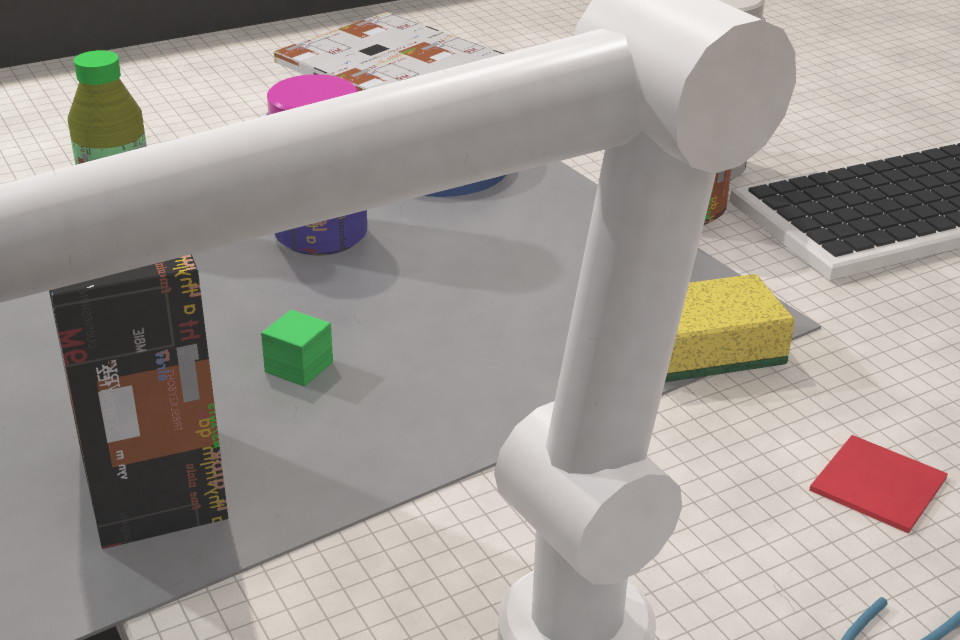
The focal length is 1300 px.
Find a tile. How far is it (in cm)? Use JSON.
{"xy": [879, 483], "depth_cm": 74.6}
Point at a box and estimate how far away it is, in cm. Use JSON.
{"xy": [143, 399], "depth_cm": 65.4}
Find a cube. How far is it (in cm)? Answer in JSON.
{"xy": [297, 347], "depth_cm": 80.3}
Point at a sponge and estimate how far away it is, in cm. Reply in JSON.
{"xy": [730, 329], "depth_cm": 81.8}
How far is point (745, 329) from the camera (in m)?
0.82
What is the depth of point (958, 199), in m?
1.01
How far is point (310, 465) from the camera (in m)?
0.76
